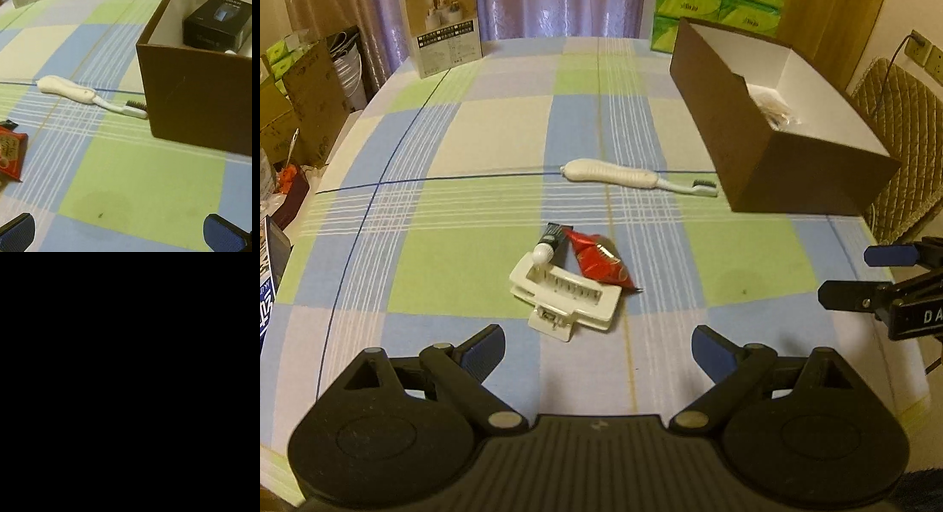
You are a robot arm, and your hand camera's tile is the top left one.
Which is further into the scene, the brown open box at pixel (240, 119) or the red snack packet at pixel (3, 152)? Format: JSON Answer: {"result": "red snack packet"}
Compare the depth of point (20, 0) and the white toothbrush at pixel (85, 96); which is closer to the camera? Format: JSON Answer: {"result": "white toothbrush at pixel (85, 96)"}
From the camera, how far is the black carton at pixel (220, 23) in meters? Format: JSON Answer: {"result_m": 0.33}
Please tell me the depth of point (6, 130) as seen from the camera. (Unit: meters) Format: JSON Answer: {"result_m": 0.29}
